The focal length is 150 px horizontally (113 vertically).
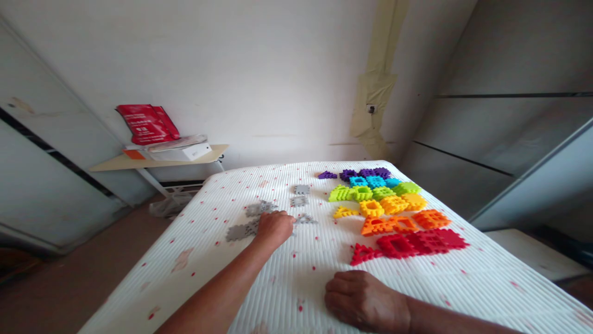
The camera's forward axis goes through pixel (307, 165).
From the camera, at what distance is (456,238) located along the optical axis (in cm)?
33.4

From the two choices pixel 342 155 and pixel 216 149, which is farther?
pixel 342 155

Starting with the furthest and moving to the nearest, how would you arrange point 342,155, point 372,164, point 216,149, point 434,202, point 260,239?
1. point 342,155
2. point 216,149
3. point 372,164
4. point 434,202
5. point 260,239

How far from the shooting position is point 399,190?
46.7 centimetres

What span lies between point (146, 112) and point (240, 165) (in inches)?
31.70

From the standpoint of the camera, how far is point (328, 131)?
129.4 centimetres

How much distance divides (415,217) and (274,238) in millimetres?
378

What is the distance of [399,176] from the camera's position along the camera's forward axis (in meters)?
0.611

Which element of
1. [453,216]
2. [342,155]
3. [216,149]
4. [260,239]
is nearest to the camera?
[260,239]

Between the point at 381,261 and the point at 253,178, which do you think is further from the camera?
the point at 253,178

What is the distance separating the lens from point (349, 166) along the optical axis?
683 mm

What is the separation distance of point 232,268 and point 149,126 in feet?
4.575

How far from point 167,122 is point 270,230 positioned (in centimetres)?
139.4

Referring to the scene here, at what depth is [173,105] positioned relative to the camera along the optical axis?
133.4cm

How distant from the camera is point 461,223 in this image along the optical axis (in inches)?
15.15

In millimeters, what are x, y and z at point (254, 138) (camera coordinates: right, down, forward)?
(-502, -338, 1384)

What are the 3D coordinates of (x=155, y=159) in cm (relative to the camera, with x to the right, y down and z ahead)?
(-109.8, -5.0, 105.1)

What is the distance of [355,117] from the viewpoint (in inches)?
46.80

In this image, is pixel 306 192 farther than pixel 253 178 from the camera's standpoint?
No

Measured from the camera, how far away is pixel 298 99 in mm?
1227

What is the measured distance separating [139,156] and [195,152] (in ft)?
1.433

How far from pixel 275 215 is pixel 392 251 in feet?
0.852

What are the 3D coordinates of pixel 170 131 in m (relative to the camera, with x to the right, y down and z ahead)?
(-1.049, -0.345, 1.114)
